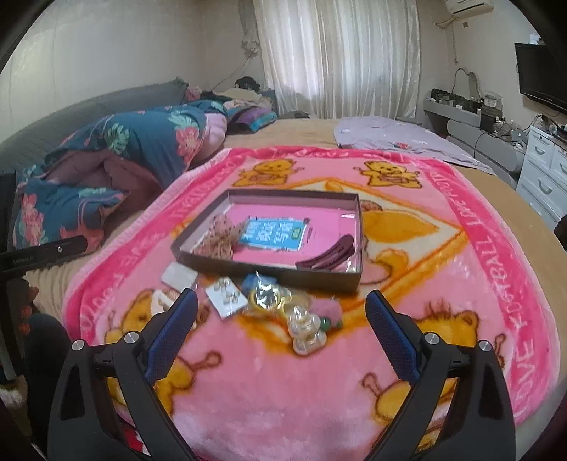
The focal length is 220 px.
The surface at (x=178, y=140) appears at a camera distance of 24.0 inches.
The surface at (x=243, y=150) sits 32.0 inches from the camera.
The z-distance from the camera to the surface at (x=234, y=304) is 10.3 inches.
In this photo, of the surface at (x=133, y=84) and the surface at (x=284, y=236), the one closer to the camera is the surface at (x=284, y=236).
